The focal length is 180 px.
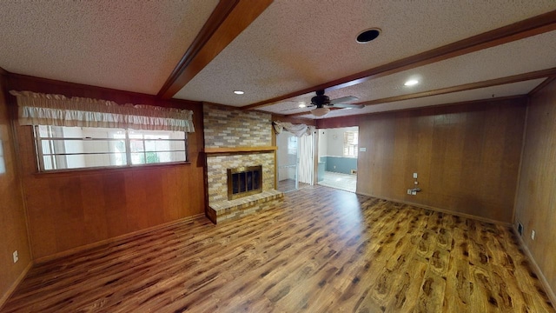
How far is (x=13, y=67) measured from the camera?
71.8 inches

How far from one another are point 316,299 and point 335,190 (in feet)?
12.9

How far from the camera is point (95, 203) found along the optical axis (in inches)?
101

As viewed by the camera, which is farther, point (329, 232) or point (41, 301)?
point (329, 232)

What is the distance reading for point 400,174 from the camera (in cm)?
433

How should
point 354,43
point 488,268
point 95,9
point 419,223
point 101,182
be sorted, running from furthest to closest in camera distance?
point 419,223
point 101,182
point 488,268
point 354,43
point 95,9

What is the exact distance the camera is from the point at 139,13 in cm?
108

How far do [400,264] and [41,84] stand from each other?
4.78 meters

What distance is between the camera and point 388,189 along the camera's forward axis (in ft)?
14.9

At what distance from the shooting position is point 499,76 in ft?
6.89

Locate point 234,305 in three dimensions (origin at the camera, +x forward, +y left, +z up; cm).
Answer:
(170, 41, -138)

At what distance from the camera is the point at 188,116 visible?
3.24m

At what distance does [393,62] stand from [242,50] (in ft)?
4.49

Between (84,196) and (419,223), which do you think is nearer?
(84,196)

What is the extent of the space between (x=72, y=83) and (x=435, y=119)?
237 inches

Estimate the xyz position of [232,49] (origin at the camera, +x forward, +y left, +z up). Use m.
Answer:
(1.48, 0.37, 0.86)

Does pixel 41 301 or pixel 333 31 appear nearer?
pixel 333 31

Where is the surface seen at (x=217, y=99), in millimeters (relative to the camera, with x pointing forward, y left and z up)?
(3180, 1050, 990)

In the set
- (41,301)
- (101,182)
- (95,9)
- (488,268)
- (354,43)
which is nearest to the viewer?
(95,9)

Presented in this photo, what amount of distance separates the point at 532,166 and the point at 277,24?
3877 mm

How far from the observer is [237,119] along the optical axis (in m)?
3.92

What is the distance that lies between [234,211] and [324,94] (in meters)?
2.60

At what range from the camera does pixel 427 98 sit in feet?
10.4
